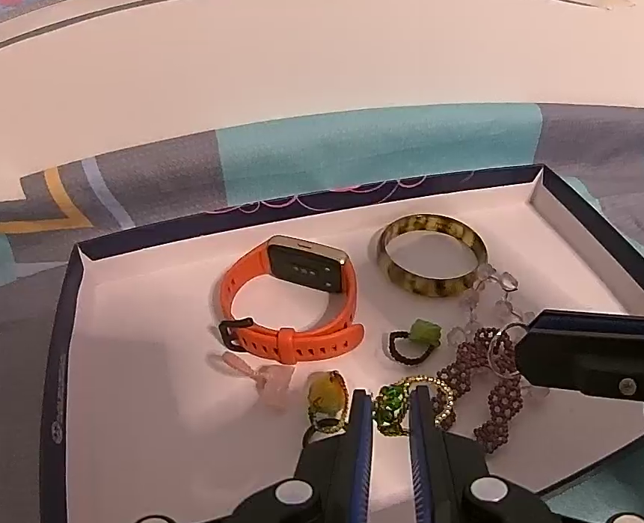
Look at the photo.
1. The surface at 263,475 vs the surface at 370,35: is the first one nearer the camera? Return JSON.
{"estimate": true}
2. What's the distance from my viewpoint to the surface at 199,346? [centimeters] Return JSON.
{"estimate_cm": 21.1}
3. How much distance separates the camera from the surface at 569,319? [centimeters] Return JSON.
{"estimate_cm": 12.5}
